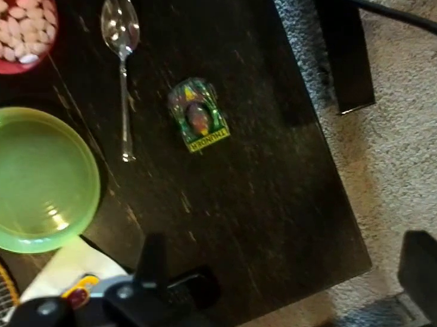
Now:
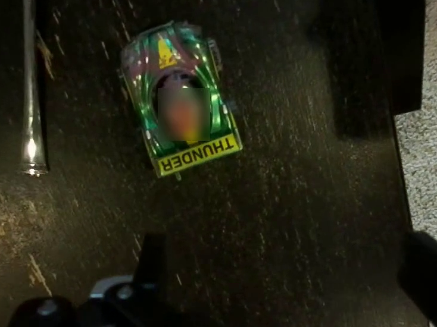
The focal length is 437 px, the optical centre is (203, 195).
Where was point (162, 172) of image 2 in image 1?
[192, 150]
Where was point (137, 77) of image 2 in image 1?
[176, 106]
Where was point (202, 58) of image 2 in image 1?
[206, 94]
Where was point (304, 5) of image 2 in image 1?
[257, 60]
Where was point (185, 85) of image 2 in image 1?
[199, 108]
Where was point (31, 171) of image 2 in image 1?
[127, 160]
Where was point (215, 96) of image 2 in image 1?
[214, 111]
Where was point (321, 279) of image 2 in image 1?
[289, 207]
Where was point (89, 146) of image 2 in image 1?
[154, 144]
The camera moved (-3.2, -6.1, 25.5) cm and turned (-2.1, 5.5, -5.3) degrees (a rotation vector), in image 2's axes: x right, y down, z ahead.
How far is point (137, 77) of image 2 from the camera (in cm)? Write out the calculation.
In image 1: (176, 106)
Lens distortion: small
With the camera's turn undone = (176, 106) rotated by (2.1, -5.5, 5.3) degrees = (142, 84)
Disparity in y = 84 - 77 = 7 px, too small to triangulate
Depth ≈ 24.1 cm
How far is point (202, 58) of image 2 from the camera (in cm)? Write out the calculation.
In image 1: (206, 94)
Lens distortion: small
With the camera's turn undone = (206, 94) rotated by (2.1, -5.5, 5.3) degrees = (174, 75)
Disparity in x = 174 - 202 = -28 px
Pixels from centre = 174 - 203 = -29 px
Depth = (focal length * move right - pixels from centre * move ahead) / disparity = (437 * (-3.2) - (-29) * 25.5) / (-28) = (-1398.4 - (-739.5)) / (-28) = -658.9 / (-28) = 23.5 cm
